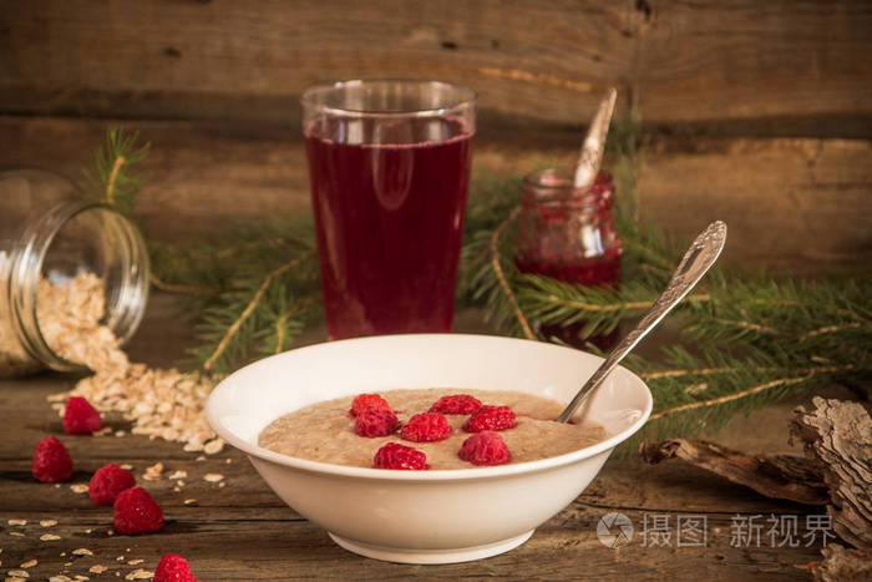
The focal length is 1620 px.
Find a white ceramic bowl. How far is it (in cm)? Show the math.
Pixel: (426, 495)
Edges: (213, 428), (639, 428)
Size in the image = 639 - 213 = 426 px
Actual size ≈ 17.6 cm
Depth = focal length * actual size / size in the image = 1620 * 17.6 / 426 = 66.9 cm
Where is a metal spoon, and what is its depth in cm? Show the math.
Pixel: (659, 308)
Edges: (562, 420), (724, 226)
Size in the image = sqrt((724 - 562)^2 + (420 - 226)^2) = 253 px
Actual size ≈ 11.3 cm
Depth = focal length * actual size / size in the image = 1620 * 11.3 / 253 = 72.4 cm
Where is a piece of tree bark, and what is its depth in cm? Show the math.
Pixel: (801, 476)
Edges: (639, 446), (871, 474)
Size in the image = sqrt((871 - 639)^2 + (474 - 446)^2) = 234 px
Actual size ≈ 10.1 cm
Depth = focal length * actual size / size in the image = 1620 * 10.1 / 234 = 69.9 cm
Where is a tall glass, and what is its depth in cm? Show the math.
Pixel: (388, 200)
Edges: (385, 332), (390, 80)
Size in the image = sqrt((390 - 385)^2 + (332 - 80)^2) = 252 px
Actual size ≈ 13.1 cm
Depth = focal length * actual size / size in the image = 1620 * 13.1 / 252 = 84.2 cm
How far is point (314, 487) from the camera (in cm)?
64.2
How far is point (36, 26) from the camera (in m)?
1.030
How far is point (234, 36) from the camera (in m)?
1.022
